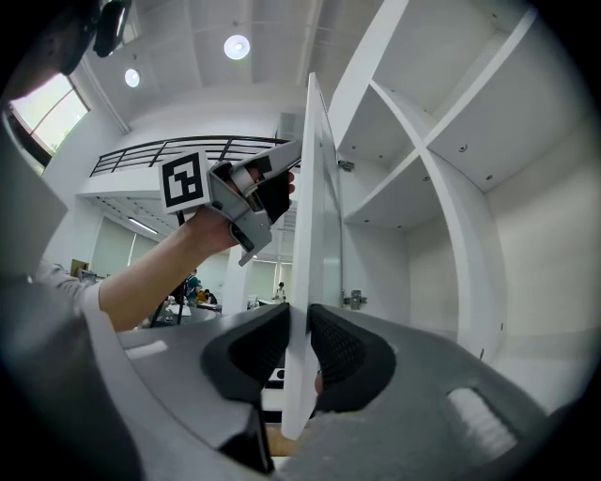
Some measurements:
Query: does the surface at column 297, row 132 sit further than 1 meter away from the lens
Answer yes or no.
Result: Yes
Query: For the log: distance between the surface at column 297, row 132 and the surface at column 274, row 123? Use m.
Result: About 0.56 meters, straight-line.
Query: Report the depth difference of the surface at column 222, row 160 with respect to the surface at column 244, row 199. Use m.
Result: Around 1.75 meters deeper.
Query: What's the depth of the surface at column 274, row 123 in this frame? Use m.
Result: The camera is 2.66 meters from the surface at column 274, row 123.
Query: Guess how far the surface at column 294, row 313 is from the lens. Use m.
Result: I'd say 0.10 meters.
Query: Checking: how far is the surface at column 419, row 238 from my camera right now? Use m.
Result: 0.35 meters or so.
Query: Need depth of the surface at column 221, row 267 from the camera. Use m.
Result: I'd say 4.70 meters.
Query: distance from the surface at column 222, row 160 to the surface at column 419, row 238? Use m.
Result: It's about 2.55 meters.
